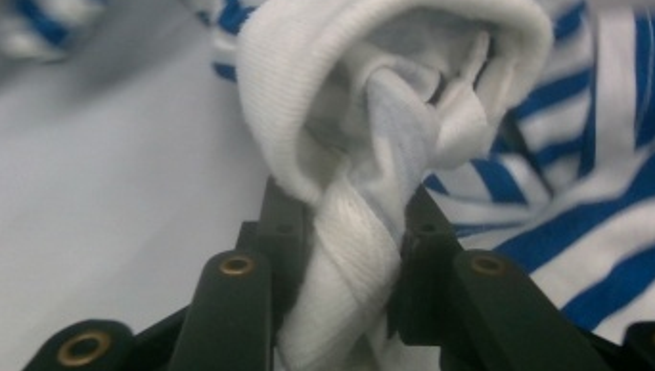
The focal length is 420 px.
The surface at <295, 303> is how far from the camera in inches?

Depth: 3.2 in.

What depth does the camera see the surface at <435, 226> at in inches?

3.2 in, roughly.

how far apart the surface at <307, 370> and the surface at <135, 46>
In inches, please.

Best guess: 5.2 in.

If you stretched a string from the surface at <295, 303> straight to the surface at <188, 29>, how long would it be in inches?

It comes to 4.9 in.

Which is the more distant of the surface at <307, 370> and the surface at <188, 29>?

The surface at <188, 29> lies farther out.

Based on this photo, what's the distance between the surface at <357, 92> and the surface at <385, 276> in inches?

Around 1.5 in.

which is deeper the surface at <357, 92> or the surface at <135, 46>

The surface at <135, 46> is more distant.

